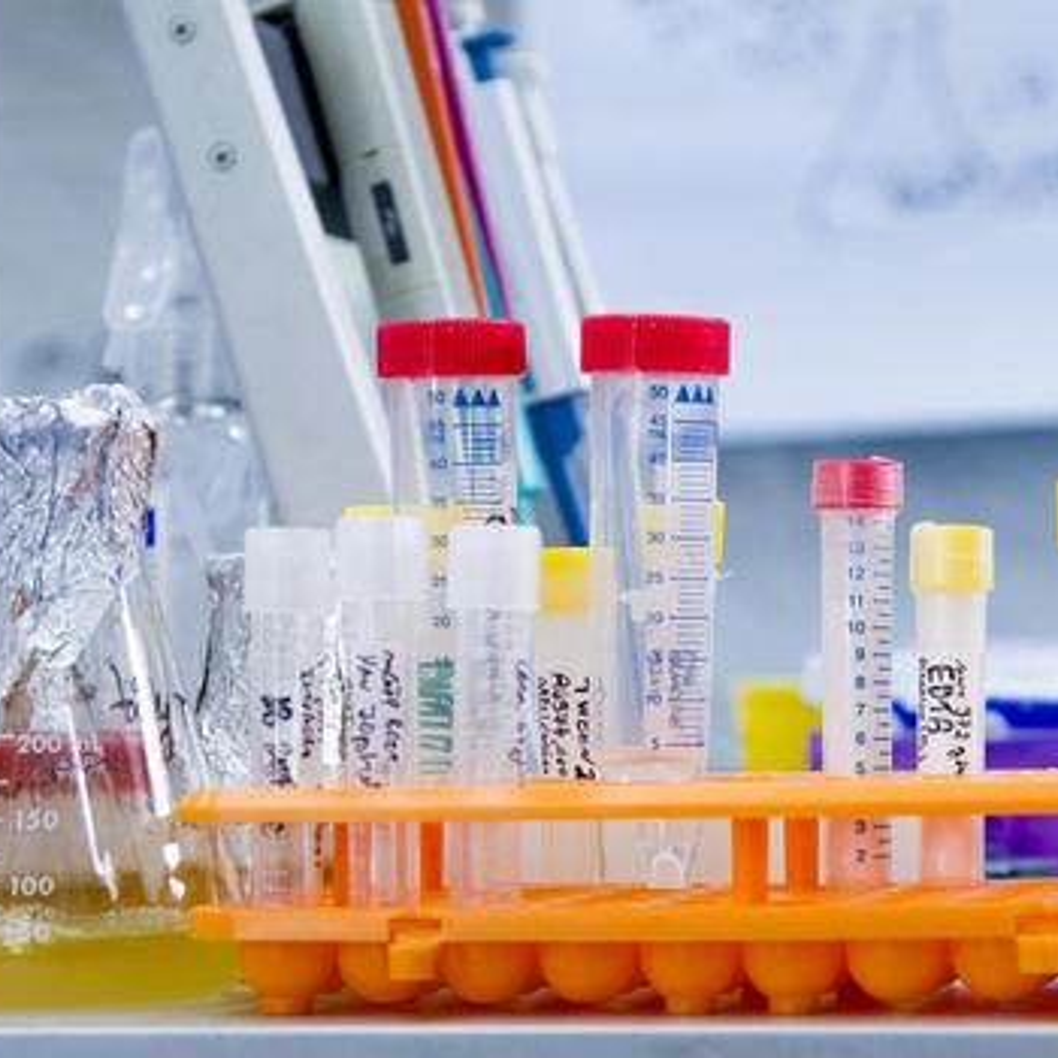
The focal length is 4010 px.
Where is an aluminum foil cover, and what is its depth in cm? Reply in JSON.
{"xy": [58, 530], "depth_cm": 88.1}
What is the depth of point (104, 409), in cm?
87.8
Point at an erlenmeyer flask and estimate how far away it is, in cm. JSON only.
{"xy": [61, 745], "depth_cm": 86.8}
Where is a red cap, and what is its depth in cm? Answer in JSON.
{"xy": [451, 349], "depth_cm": 88.4}
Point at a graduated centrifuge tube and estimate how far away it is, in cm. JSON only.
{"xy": [654, 545], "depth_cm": 88.6}
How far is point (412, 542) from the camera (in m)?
0.859
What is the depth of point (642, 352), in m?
0.875
